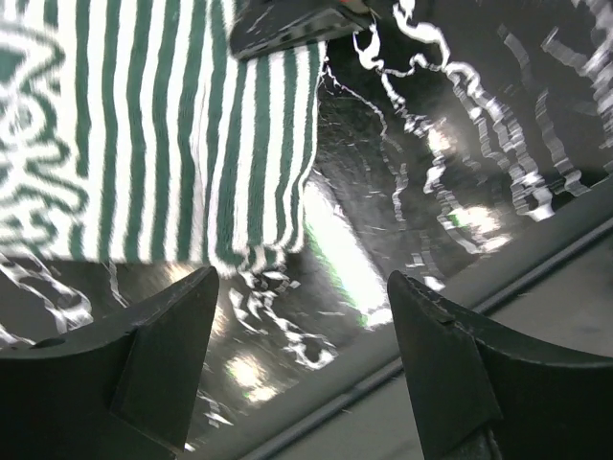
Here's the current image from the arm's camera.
[request] Need the camera-distance difference: the surface at (x=510, y=182) minus the surface at (x=283, y=24).
(1) 8.1 cm
(2) 4.9 cm
[reply] (1) 8.1 cm
[request] I'm trying to figure out if the surface at (x=385, y=425) or the surface at (x=453, y=359) is closer to the camera. Which?
(1) the surface at (x=385, y=425)
(2) the surface at (x=453, y=359)
[reply] (2) the surface at (x=453, y=359)
[request] What's the depth to the surface at (x=260, y=105)?
(1) 35.4 cm
(2) 23.6 cm
(3) 15.7 cm
(4) 53.2 cm
[reply] (2) 23.6 cm
[request] Tell me whether the surface at (x=575, y=20) is closer to the camera than the surface at (x=306, y=102).
(1) Yes
(2) No
[reply] (2) No
[request] distance from the surface at (x=283, y=24) to the surface at (x=306, y=102)?
(1) 7.5 cm
(2) 4.8 cm
[reply] (2) 4.8 cm
